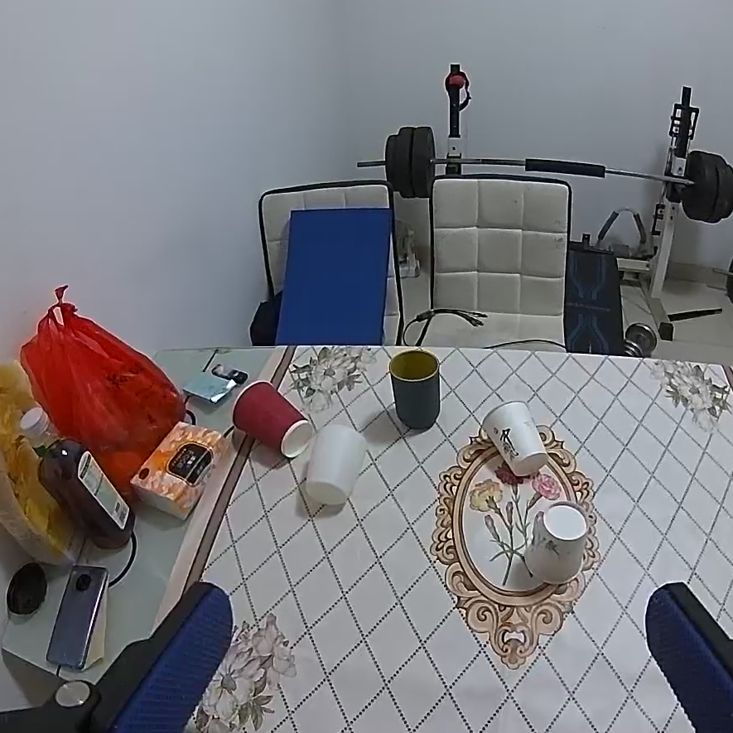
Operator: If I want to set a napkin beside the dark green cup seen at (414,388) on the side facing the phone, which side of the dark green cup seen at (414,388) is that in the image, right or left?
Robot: left
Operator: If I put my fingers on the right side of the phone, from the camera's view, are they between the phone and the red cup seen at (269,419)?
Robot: yes
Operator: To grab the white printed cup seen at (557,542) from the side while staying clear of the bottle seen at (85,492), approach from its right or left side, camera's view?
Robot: right
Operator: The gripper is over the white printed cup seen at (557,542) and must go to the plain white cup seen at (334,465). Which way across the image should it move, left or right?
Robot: left
